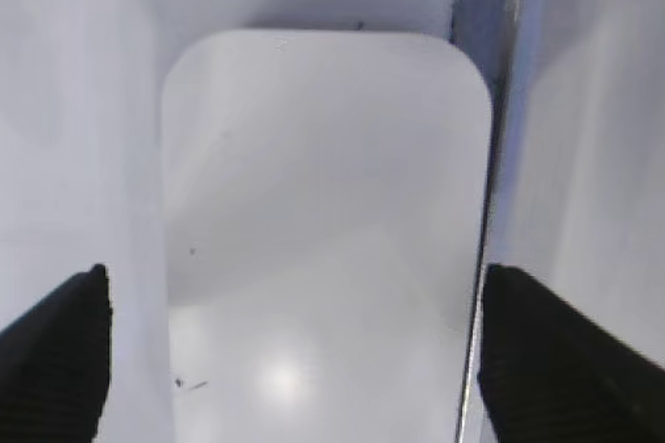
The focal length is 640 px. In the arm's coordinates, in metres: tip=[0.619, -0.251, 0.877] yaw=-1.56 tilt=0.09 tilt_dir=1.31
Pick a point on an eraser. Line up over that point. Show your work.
Eraser: pixel (321, 172)
Spot straight below the gripper: (293, 296)
Offset right in the picture ~ 0.004 m
Offset up in the picture ~ 0.025 m
Picture right, in the arm's axes = (cos(yaw), sin(yaw)) = (cos(-1.56), sin(-1.56)) = (0.011, -1.000)
Picture up, in the arm's axes = (-sin(yaw), cos(yaw)) = (1.000, 0.011)
Move = offset right * picture right + offset up * picture up = 0.004 * (0.011, -1.000) + 0.025 * (1.000, 0.011) = (0.025, -0.004) m
Target = tip + move = (0.619, -0.251) + (0.025, -0.004) = (0.644, -0.255) m
Length of the move = sqrt(0.025**2 + (-0.004)**2) = 0.025 m
Already lined up (within 0.02 m)? 0.025 >= 0.02, so no
